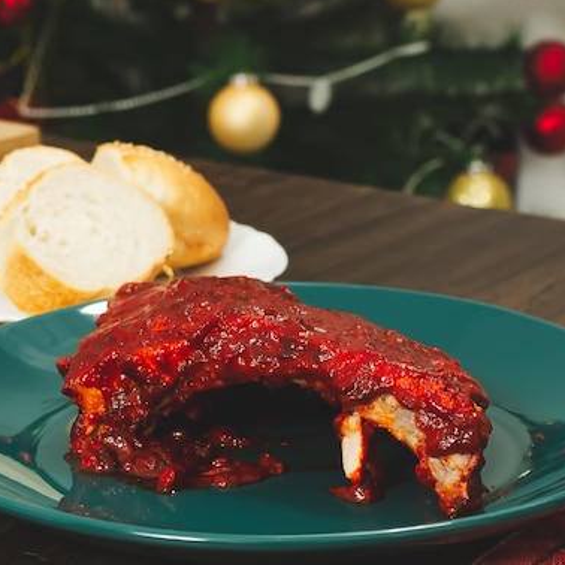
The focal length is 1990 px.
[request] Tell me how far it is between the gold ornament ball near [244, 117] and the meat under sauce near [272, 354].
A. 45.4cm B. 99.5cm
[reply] B
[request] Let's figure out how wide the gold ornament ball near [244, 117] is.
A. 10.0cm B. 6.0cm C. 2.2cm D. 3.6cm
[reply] B
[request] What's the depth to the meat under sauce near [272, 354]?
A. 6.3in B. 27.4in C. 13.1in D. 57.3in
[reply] B
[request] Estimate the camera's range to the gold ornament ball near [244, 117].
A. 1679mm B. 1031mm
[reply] A
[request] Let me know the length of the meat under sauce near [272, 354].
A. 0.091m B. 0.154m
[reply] B
